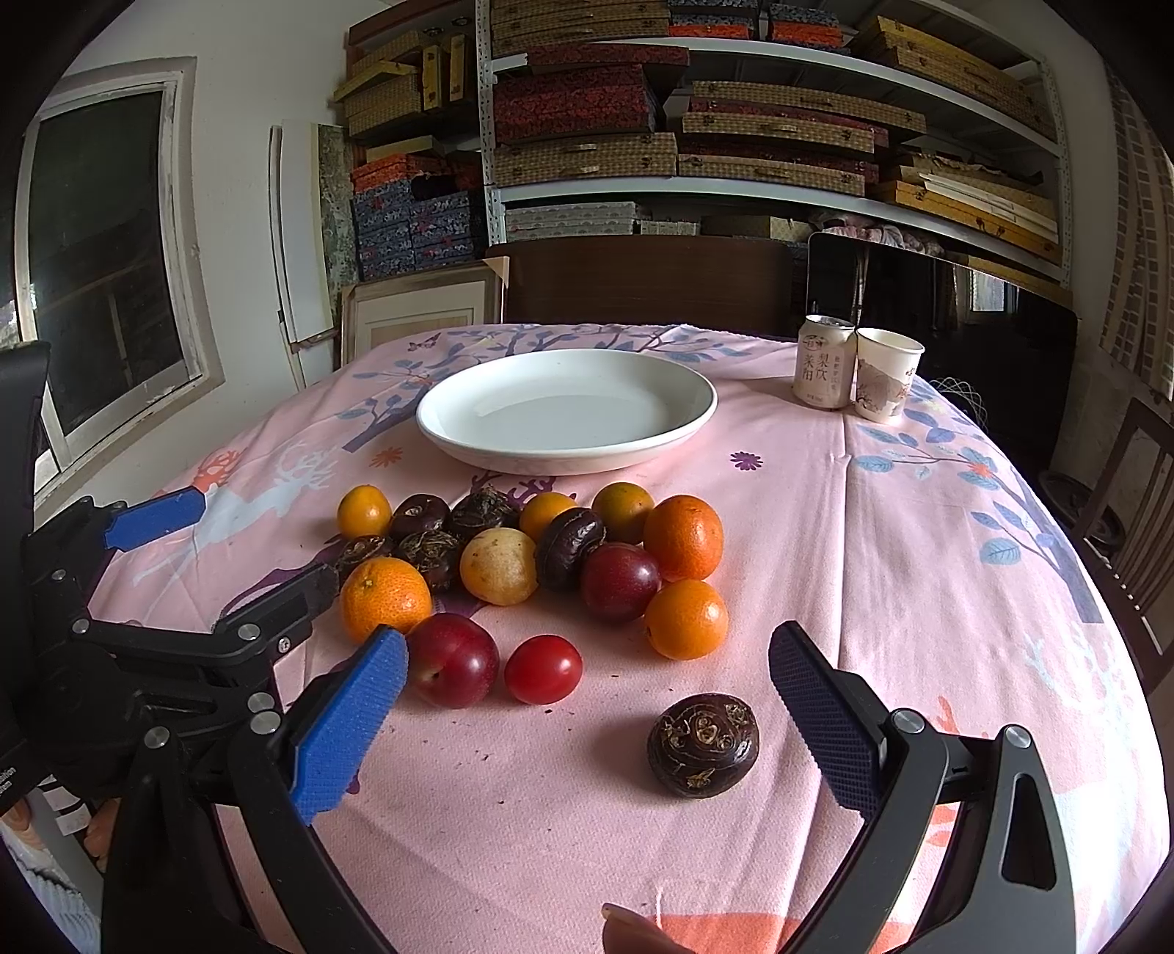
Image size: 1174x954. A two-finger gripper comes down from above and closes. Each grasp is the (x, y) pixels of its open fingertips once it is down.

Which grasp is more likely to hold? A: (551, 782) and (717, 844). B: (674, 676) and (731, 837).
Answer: B

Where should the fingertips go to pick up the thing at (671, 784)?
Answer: [[624, 727], [780, 772]]

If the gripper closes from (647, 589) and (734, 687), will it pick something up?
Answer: No

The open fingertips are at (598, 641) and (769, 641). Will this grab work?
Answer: Yes

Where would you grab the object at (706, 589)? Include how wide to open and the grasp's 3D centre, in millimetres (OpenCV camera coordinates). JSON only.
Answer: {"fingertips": [[626, 658], [737, 611]], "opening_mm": 59, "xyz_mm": [43, 60, 194]}

